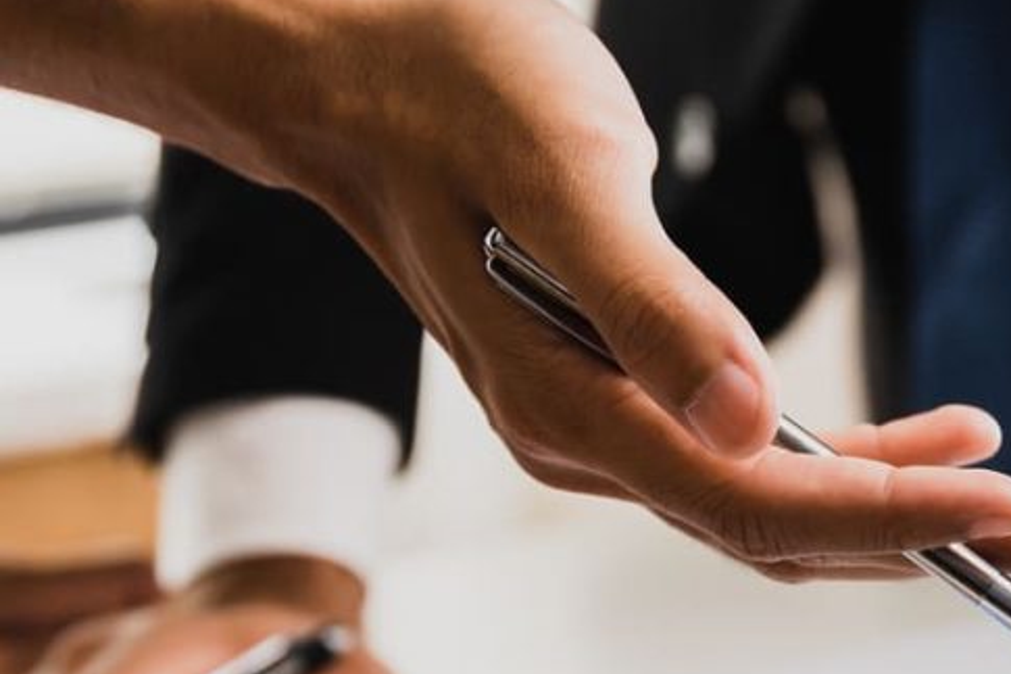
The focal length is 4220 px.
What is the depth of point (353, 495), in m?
1.221
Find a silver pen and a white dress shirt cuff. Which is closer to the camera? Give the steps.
Silver pen: pixel (809, 443), depth ≈ 86.9 cm
White dress shirt cuff: pixel (276, 485), depth ≈ 121.0 cm
Compare the depths: 86.9 < 121.0
Closer: silver pen
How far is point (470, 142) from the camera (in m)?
0.883
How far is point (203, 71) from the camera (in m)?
0.946
